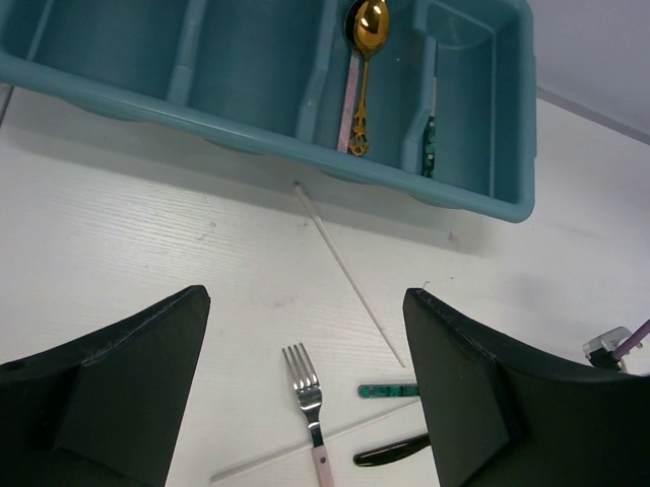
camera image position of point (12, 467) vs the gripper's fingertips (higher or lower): lower
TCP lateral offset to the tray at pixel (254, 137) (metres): 0.051 to the left
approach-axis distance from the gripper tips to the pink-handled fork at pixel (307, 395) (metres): 0.055
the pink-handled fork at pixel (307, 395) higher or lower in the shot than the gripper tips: lower
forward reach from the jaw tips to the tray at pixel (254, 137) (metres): 0.199
